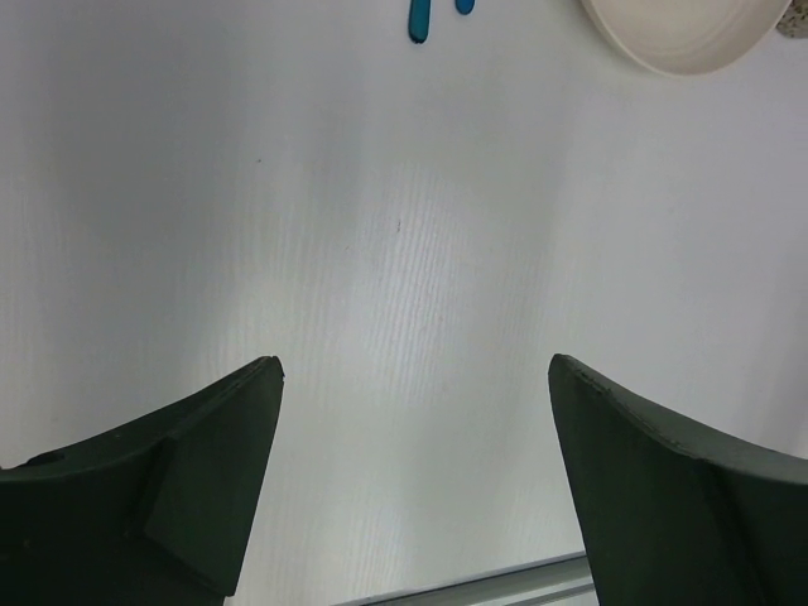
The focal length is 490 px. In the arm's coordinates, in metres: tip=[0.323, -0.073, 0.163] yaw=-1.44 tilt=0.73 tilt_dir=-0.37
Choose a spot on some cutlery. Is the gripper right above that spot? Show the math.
Cutlery: at (423, 19)
Where the gripper would land: (316, 281)
Offset right in the picture ≈ 0.063 m
Offset up in the picture ≈ 0.138 m
Picture right, in the arm's axes = (cos(yaw), sin(yaw)) = (cos(-1.44), sin(-1.44)) = (0.130, -0.991)
Picture up, in the arm's axes = (-sin(yaw), cos(yaw)) = (0.991, 0.130)
Move = offset right · picture right + offset up · picture up = 0.063 · (0.130, -0.991) + 0.138 · (0.991, 0.130) = (0.145, -0.044) m
Target = tip + move = (0.323, -0.073) + (0.145, -0.044) = (0.468, -0.117) m
Length of the move = √(0.145² + (-0.044)²) = 0.152 m
Lined up (within 0.02 m)? 0.152 ≥ 0.02, so no
